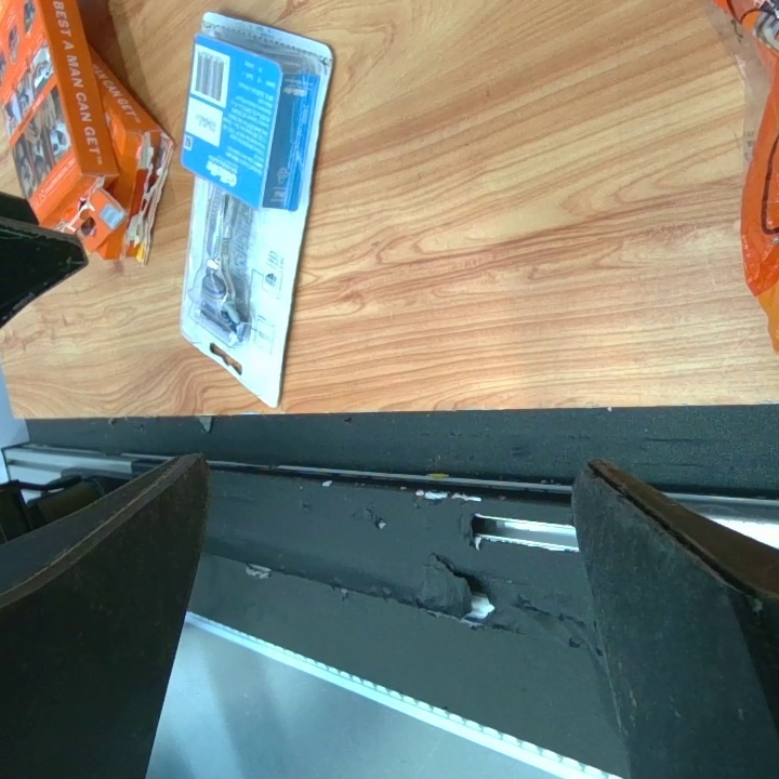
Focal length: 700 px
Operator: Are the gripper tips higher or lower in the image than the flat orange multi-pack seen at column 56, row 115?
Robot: lower
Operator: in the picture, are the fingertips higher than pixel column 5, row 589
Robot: yes
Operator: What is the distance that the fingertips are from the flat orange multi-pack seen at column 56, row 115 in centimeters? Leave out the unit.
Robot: 38.4
